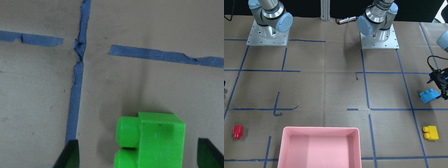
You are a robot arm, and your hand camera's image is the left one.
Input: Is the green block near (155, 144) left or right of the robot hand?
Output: The answer is right.
